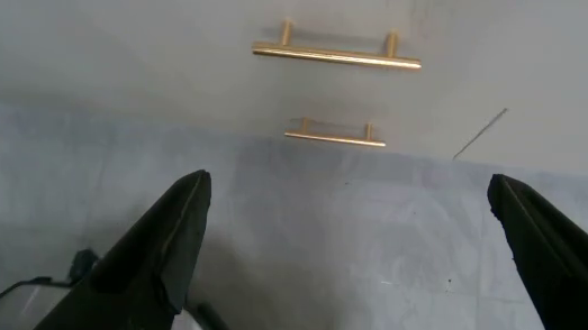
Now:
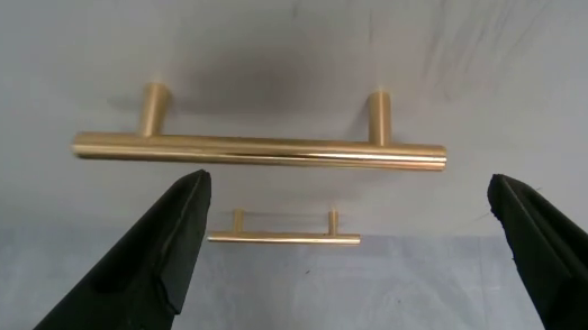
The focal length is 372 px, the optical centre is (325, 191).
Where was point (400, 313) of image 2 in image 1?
[414, 222]
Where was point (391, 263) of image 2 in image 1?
[412, 184]
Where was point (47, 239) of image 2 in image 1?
[165, 139]
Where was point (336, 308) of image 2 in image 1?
[366, 212]
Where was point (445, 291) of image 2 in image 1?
[452, 210]
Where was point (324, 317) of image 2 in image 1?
[356, 217]
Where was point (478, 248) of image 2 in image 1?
[483, 181]
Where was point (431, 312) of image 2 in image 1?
[438, 224]
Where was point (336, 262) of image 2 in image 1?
[370, 178]
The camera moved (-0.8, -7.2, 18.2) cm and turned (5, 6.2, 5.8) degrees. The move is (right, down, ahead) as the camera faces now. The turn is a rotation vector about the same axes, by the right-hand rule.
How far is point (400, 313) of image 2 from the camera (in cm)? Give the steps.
Same point in image 1: (414, 222)
Lens distortion: small
With the camera's turn undone = (414, 222) rotated by (-5, -6.2, -5.8) degrees = (377, 247)
Disparity in y = 247 - 313 = -66 px
Pixels from centre = 247 - 191 = 56 px
Depth = (focal length * move down - pixels from centre * move ahead) / disparity = (372 * (-7.2) - 56 * 18.2) / (-66) = (-2678.4 - 1019.2) / (-66) = -3697.6 / (-66) = 56.0 cm
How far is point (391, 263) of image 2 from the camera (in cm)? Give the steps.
Same point in image 1: (412, 184)
Lens distortion: small
With the camera's turn undone = (412, 184) rotated by (-5, -6.2, -5.8) degrees = (371, 210)
Disparity in y = 210 - 263 = -53 px
Pixels from centre = 210 - 191 = 19 px
Depth = (focal length * move down - pixels from centre * move ahead) / disparity = (372 * (-7.2) - 19 * 18.2) / (-53) = (-2678.4 - 345.8) / (-53) = -3024.2 / (-53) = 57.1 cm
